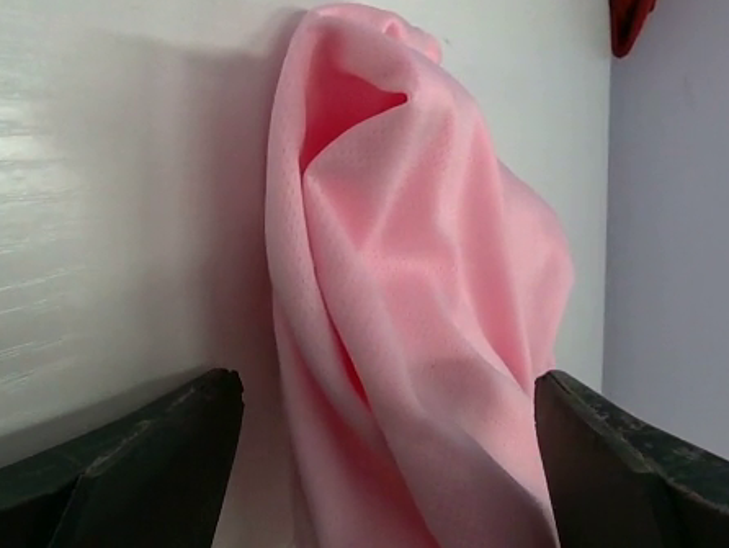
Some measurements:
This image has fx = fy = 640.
1. Camera-to-pixel (594,422) range (mm)?
101 millimetres
2. Which has the larger depth value, pixel (474,377) or pixel (46,134)?
pixel (474,377)
3. How far apart, point to point, are pixel (313,149) and pixel (474,377) (mm)?
65 millimetres
4. Depth estimate for pixel (272,228), please. (Unit: mm)
137 millimetres
5. Tell me which of pixel (239,82) and pixel (90,512) sits nearer to the lens.
pixel (90,512)
6. What's the depth to pixel (313,149) (mm)?
151 millimetres
